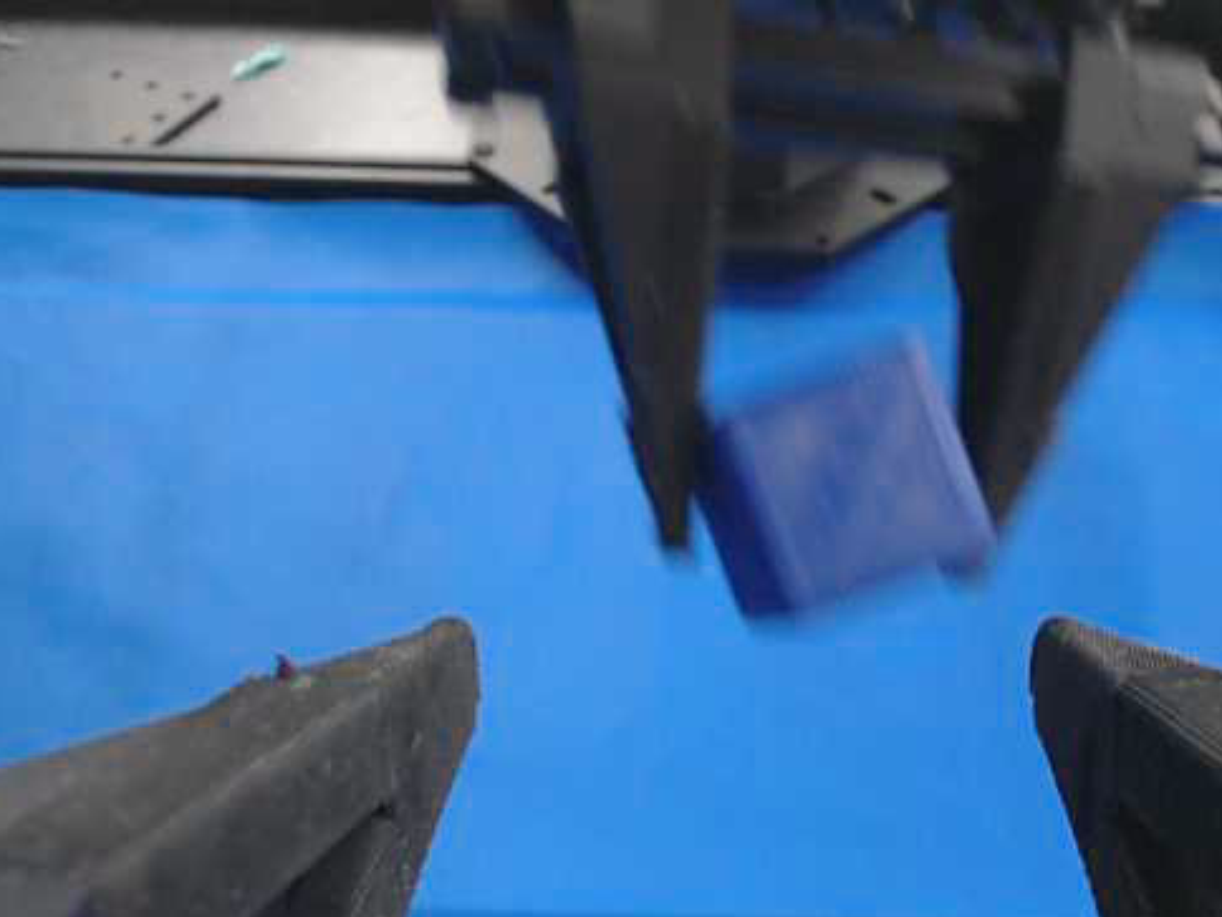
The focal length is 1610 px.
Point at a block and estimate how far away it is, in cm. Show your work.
Position in the image: (847, 476)
Opposite edges: (799, 383), (873, 592)
Size in pixels = sqrt((873 - 799)^2 + (592 - 383)^2) = 222 px
Physical size ≈ 2.7 cm
Distance = focal length * physical size / size in pixels = 1610 * 2.7 / 222 = 19.6 cm
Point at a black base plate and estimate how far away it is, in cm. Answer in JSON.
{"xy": [198, 104], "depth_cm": 69.2}
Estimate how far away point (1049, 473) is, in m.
0.556
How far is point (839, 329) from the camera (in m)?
0.599
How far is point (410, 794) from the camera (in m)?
0.147
